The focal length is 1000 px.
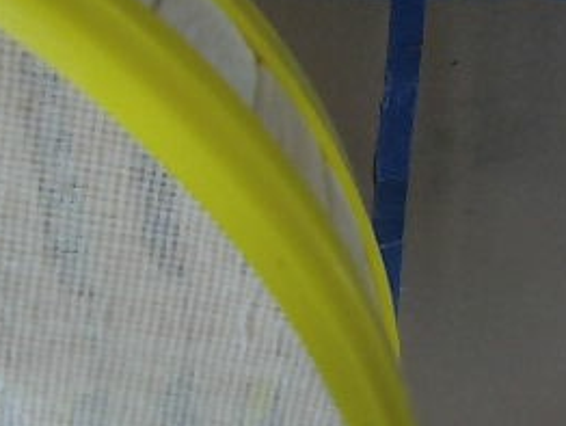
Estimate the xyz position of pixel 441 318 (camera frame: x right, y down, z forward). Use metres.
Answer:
(0.051, 0.034, 0.324)

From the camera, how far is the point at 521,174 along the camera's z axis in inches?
11.90

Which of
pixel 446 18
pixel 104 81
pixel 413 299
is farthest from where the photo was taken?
pixel 413 299

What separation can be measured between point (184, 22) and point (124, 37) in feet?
0.047

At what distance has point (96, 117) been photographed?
0.135 m

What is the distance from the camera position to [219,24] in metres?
0.129

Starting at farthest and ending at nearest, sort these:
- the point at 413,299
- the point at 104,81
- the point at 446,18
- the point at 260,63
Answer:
the point at 413,299, the point at 446,18, the point at 260,63, the point at 104,81

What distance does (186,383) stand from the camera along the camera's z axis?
0.154 metres

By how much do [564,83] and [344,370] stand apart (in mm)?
199

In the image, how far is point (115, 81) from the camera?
10.1 cm

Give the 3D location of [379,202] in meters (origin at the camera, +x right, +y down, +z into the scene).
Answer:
(0.029, -0.003, 0.307)

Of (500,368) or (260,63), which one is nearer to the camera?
(260,63)

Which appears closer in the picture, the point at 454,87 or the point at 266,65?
the point at 266,65

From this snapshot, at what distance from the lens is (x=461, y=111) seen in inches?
11.59

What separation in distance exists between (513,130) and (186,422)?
6.77 inches

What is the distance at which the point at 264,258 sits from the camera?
10.9 centimetres

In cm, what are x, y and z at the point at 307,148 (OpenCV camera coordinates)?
(0.3, -0.8, 12.7)

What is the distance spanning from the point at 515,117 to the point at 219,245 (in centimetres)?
17.4

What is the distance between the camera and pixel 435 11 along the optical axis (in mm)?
283

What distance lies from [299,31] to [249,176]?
0.612 feet

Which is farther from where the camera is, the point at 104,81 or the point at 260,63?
the point at 260,63

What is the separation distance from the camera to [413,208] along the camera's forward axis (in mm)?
308

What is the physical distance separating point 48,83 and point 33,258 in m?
0.028
